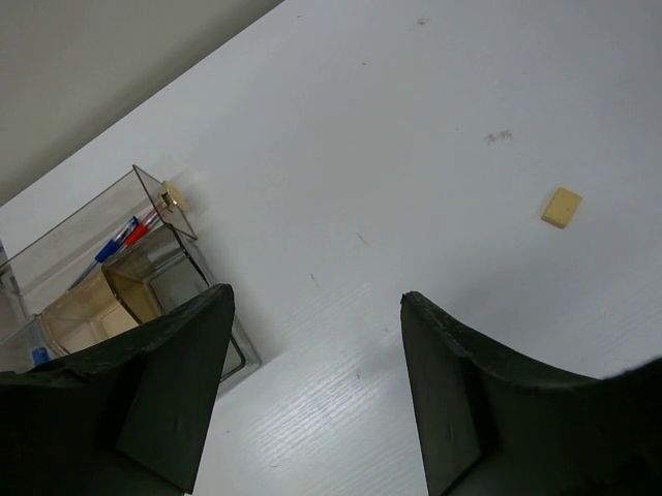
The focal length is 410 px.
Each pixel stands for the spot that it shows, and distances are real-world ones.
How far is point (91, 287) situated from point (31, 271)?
0.141 m

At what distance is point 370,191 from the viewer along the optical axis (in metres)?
0.426

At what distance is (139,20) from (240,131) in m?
0.163

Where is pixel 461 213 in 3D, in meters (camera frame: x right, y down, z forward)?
(0.130, -0.038, 0.402)

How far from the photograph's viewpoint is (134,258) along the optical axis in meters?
0.403

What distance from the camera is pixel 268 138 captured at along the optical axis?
465 mm

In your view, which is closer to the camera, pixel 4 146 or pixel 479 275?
pixel 479 275

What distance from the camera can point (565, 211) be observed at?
0.373 metres

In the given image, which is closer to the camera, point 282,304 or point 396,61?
point 282,304

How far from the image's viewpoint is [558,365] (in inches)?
13.97

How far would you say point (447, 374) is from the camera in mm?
89

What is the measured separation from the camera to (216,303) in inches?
5.16

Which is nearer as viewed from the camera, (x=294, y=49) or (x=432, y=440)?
(x=432, y=440)

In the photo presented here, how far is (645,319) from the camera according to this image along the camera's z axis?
350mm

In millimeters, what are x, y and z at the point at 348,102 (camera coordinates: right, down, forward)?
(19, -168, 456)

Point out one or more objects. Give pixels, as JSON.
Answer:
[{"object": "red pen", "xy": [140, 229]}, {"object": "blue pen", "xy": [117, 245]}, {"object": "clear container", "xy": [98, 283]}]

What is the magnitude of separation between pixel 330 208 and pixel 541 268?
8.38 inches

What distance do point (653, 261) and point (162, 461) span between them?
1.390 ft
